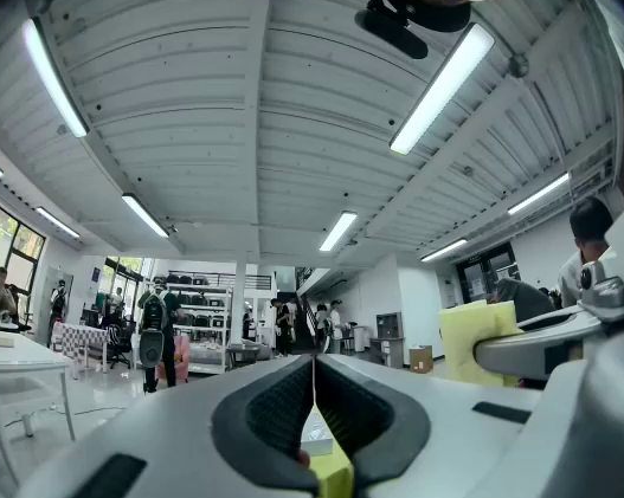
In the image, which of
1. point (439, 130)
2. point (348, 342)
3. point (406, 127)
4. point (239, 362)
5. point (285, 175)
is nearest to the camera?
point (406, 127)

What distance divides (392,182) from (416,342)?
3.418m

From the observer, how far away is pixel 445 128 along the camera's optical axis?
57.59 inches

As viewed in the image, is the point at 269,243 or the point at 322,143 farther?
the point at 269,243

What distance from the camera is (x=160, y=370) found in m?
1.742

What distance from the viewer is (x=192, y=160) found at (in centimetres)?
180.6

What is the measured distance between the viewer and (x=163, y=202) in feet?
7.763

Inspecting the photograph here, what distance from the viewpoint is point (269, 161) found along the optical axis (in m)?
1.971

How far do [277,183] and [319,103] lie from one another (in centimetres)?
114.3

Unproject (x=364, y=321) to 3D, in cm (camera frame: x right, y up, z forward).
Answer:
(154.5, -210.9, 486.8)

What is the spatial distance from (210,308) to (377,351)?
3.957 meters

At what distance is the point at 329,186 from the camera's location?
93.53 inches

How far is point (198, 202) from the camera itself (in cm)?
250.0

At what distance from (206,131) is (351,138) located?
147.6 centimetres

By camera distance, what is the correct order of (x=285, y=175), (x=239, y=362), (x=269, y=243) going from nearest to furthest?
(x=285, y=175) < (x=239, y=362) < (x=269, y=243)

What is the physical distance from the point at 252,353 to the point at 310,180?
10.518 ft

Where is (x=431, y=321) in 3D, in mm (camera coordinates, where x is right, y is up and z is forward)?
(2967, -1720, 3697)

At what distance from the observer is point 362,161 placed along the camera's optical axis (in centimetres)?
199.4

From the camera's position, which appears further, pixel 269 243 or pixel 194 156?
pixel 269 243

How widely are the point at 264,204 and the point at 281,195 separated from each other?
32.9 cm

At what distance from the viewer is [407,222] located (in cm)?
317.8

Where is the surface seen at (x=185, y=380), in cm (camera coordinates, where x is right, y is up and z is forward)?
(-205.0, -205.2, 203.6)

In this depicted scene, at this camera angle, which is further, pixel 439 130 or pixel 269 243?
pixel 269 243
